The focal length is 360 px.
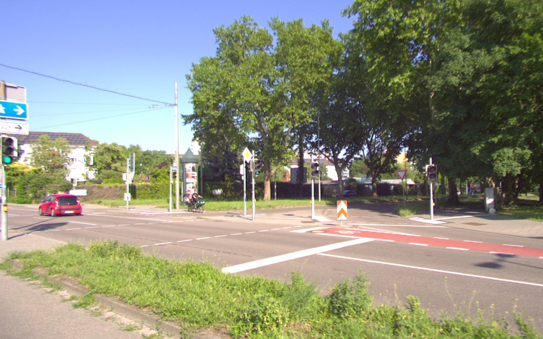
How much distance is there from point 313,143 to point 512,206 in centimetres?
2402

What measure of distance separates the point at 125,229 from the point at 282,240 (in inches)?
314

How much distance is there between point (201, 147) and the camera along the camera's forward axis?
52837mm

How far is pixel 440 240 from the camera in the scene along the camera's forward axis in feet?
36.4

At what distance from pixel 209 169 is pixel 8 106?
44.7m

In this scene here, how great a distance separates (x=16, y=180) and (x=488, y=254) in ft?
215

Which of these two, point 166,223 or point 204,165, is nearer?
point 166,223

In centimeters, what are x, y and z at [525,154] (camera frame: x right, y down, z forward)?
(1263, -72, 1741)

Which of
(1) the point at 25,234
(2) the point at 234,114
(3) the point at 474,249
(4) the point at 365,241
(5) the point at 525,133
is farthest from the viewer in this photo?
(2) the point at 234,114

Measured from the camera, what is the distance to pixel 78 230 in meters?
15.0

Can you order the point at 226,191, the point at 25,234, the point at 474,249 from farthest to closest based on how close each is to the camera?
1. the point at 226,191
2. the point at 25,234
3. the point at 474,249

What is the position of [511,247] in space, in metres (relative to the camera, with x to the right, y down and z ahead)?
(6.56, 2.08, 9.51)

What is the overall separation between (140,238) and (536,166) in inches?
980

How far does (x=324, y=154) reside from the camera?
5373 cm

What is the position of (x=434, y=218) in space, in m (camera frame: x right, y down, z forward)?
(9.37, 2.75, 20.30)

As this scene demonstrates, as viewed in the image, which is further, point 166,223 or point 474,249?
point 166,223

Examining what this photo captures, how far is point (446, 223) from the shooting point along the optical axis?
18103 mm

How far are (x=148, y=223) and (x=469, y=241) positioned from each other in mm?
14442

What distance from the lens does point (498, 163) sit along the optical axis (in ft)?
59.8

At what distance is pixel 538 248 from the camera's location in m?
9.75

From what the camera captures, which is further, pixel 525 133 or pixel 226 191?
pixel 226 191

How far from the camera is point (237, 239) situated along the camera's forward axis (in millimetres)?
11650

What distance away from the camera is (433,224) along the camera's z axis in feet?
60.6
